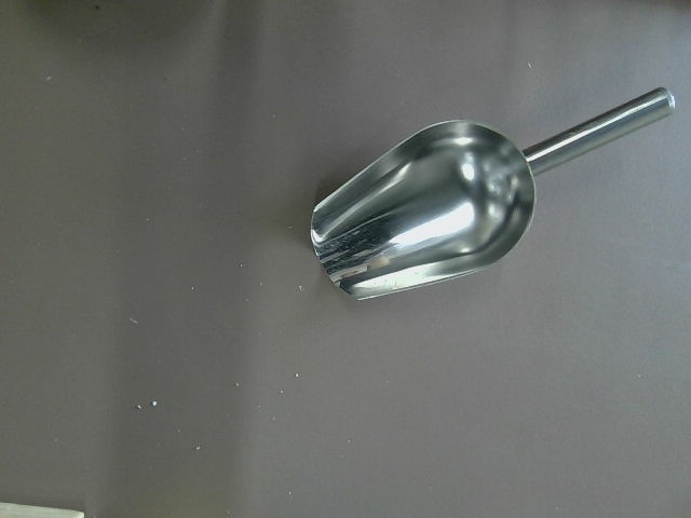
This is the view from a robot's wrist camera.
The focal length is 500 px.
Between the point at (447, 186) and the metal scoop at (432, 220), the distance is 1 inch.
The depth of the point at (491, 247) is 13 inches.
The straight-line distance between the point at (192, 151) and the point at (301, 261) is 4 inches.
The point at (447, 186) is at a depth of 13 inches.
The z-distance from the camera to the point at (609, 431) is 15 inches.
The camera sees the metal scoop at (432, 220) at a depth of 13 inches.
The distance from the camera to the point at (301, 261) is 14 inches.
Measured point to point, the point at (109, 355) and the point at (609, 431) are 14 inches apart.
